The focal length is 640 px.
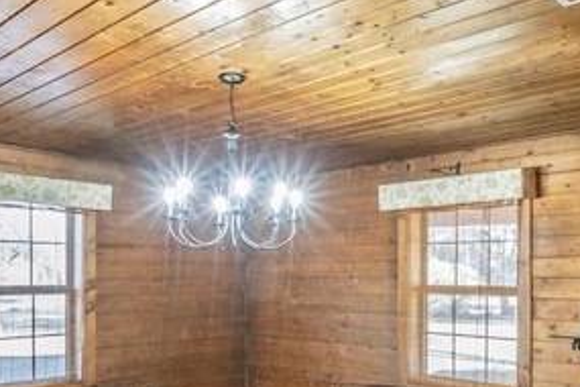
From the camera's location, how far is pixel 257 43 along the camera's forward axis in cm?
273

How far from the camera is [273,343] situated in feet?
19.7

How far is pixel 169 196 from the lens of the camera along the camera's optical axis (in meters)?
3.38

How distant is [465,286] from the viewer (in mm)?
4716

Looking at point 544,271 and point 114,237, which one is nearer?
point 544,271

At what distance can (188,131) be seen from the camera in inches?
172

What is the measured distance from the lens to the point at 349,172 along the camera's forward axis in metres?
5.56

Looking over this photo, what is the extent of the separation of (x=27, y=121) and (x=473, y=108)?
270 cm

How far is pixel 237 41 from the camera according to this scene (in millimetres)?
2714

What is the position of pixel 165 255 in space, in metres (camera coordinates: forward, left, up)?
(5.72, 1.07, -0.56)

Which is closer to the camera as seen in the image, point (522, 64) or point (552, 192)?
point (522, 64)

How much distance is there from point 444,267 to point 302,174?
1.58 m

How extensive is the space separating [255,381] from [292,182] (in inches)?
77.8

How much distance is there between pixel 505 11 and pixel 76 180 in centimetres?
381

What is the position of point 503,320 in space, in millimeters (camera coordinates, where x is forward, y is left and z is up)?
(4438, -1545, -917)

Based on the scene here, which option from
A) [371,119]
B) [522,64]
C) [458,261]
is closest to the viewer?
[522,64]

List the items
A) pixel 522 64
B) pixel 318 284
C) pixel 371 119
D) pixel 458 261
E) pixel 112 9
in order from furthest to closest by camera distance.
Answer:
pixel 318 284
pixel 458 261
pixel 371 119
pixel 522 64
pixel 112 9

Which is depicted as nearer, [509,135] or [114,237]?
[509,135]

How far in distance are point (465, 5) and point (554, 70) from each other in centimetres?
89

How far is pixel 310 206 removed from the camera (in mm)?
5805

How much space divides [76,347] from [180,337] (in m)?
0.93

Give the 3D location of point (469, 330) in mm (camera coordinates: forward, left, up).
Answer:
(4654, -1355, -1037)

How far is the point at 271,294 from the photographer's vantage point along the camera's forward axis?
6086mm
